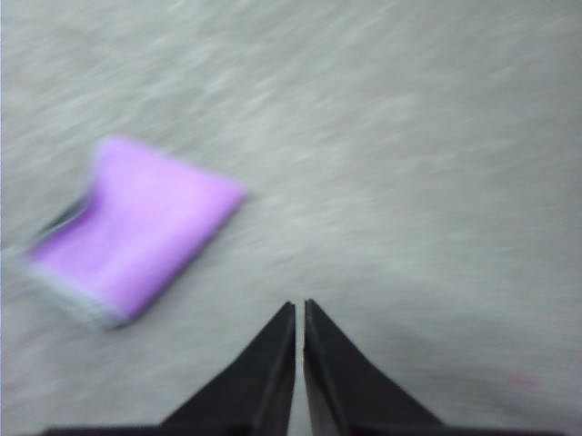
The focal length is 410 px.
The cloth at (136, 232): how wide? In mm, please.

Something like 134 mm.

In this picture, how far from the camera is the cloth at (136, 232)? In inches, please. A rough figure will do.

The camera is 12 in from the cloth at (136, 232).

